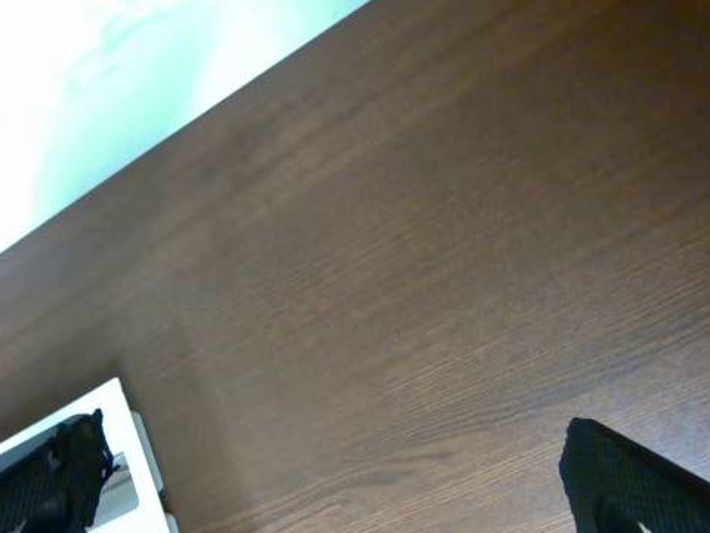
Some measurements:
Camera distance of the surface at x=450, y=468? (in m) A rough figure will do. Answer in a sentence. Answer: Seen from the camera, the surface at x=450, y=468 lies at a depth of 0.39 m.
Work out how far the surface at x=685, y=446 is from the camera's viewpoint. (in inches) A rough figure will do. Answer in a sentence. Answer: Seen from the camera, the surface at x=685, y=446 lies at a depth of 14 in.
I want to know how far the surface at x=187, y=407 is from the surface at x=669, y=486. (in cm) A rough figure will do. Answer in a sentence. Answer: A straight line from the surface at x=187, y=407 to the surface at x=669, y=486 would be 46 cm long.
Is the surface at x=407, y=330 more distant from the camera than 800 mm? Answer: Nope.
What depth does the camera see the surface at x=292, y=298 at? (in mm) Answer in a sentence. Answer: From the lens, the surface at x=292, y=298 is about 458 mm away.
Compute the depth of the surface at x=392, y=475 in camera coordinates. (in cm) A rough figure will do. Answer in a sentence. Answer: In camera coordinates, the surface at x=392, y=475 has a depth of 40 cm.
